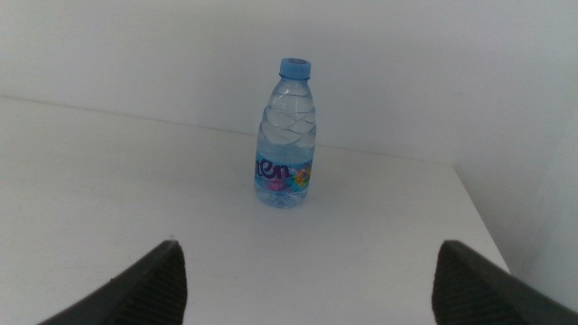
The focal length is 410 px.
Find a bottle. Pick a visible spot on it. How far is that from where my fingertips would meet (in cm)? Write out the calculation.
Where the fingertips would meet: pixel (311, 270), depth ≈ 11.9 cm
Bottle: pixel (287, 135), depth ≈ 42.6 cm
Ahead = object depth − fingertip depth = 42.6 − 11.9 = 30.7 cm
Right of the fingertips ≈ -0.8 cm
Down from the fingertips ≈ -5.9 cm
Straight-line distance = √(ahead² + right² + down²) = √(30.7² + (-0.8)² + (-5.9)²) = 31.3 cm
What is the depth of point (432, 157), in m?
0.647
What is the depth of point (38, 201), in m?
0.421
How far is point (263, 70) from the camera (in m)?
0.613
